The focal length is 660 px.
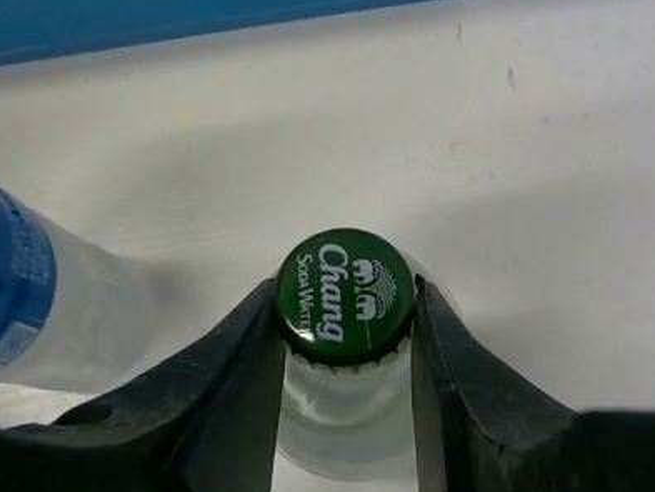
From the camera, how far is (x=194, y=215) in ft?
1.044

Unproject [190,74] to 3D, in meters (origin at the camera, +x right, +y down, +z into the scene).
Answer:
(-0.070, -0.088, 0.336)

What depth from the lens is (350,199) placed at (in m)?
0.315

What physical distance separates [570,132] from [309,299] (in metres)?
0.237

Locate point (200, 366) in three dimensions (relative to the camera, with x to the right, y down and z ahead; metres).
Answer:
(-0.018, 0.017, 0.093)

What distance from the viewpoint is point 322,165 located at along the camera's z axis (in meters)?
0.320

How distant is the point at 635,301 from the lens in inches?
11.67

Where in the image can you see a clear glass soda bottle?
[345, 354]

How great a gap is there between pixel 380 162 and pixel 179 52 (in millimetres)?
120

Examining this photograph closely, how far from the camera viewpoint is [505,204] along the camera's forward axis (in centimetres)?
31.1

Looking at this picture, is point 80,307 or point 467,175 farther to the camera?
point 467,175

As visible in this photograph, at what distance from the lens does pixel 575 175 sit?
31.2 centimetres

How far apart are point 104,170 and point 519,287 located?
20.8 centimetres

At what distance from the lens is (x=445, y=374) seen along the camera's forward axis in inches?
3.61

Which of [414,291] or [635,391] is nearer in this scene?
[414,291]

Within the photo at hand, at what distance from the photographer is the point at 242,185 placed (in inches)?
12.61

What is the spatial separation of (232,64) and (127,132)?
63 mm

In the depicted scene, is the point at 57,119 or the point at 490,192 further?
the point at 57,119
